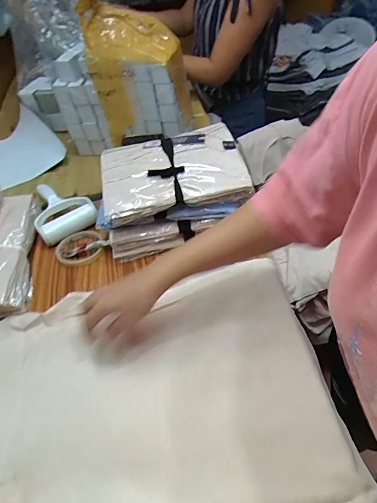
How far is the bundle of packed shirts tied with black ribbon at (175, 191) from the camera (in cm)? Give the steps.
Edges: (97, 218), (251, 177)
Actual size ≈ 30.6 cm
Size in the image = sqrt((251 - 97)^2 + (218 - 177)^2) = 159 px
Focal length ≈ 360 px
Distance = focal length * actual size / size in the image = 360 * 30.6 / 159 = 69.3 cm
